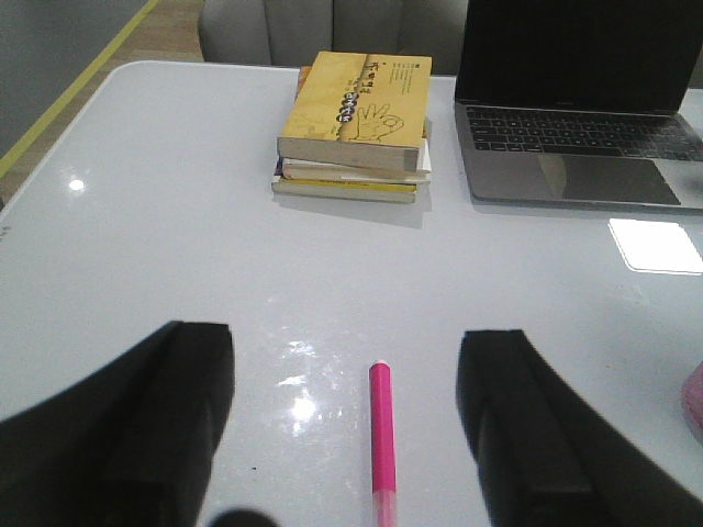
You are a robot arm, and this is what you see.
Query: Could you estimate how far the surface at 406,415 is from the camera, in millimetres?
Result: Approx. 390 mm.
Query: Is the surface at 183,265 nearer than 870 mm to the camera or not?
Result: Yes.
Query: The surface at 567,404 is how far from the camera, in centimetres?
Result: Approx. 8.4 cm.
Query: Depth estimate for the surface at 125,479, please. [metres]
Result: Approx. 0.071 m.
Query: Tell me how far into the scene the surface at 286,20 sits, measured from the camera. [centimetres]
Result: Approx. 99.6 cm.
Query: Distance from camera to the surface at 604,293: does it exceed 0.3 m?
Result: Yes.
